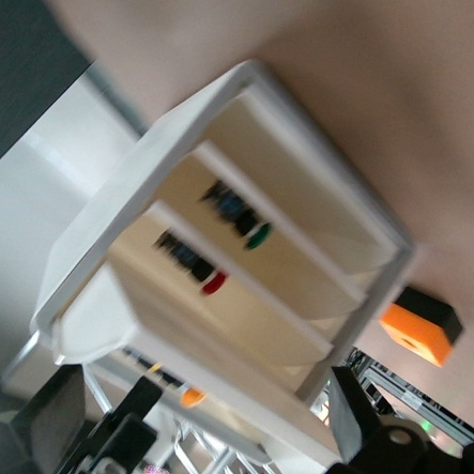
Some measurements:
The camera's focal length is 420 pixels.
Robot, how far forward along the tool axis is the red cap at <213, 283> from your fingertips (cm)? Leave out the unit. 26.4
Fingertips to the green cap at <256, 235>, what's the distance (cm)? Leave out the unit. 28.3
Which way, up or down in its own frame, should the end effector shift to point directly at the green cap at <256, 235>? up
